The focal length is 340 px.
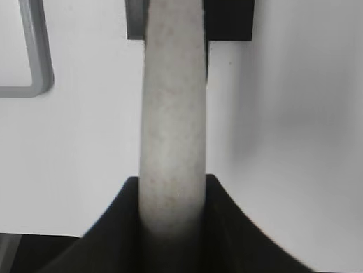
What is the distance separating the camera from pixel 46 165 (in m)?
0.262

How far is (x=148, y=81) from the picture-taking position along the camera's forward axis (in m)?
0.086

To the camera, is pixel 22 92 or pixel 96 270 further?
pixel 22 92

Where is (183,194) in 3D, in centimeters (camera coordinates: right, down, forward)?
(0.0, 1.4, 8.6)

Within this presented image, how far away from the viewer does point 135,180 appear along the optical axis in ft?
0.370

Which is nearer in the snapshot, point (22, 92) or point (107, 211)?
point (107, 211)

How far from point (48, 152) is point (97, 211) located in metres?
0.062

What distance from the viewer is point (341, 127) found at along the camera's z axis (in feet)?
0.782

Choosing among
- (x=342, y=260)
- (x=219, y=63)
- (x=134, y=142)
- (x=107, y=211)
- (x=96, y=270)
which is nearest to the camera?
(x=96, y=270)

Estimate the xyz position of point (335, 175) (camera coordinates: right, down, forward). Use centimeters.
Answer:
(11.2, 2.8, 25.3)

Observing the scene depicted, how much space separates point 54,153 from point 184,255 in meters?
0.195

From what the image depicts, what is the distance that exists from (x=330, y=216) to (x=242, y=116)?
0.108m

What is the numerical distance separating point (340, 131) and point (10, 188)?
250 millimetres

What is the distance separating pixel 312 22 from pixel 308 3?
0.038 ft

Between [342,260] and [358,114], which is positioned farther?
[342,260]

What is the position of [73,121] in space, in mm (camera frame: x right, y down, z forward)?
(-78, -11, 246)

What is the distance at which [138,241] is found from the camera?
9.5 centimetres

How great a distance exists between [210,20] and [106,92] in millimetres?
85

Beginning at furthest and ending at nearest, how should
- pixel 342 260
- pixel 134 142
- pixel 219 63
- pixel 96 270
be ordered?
pixel 342 260, pixel 134 142, pixel 219 63, pixel 96 270

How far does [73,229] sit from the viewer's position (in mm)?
285

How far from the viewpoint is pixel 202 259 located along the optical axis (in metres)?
0.095

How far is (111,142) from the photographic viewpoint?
25.1cm

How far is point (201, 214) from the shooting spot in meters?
0.092
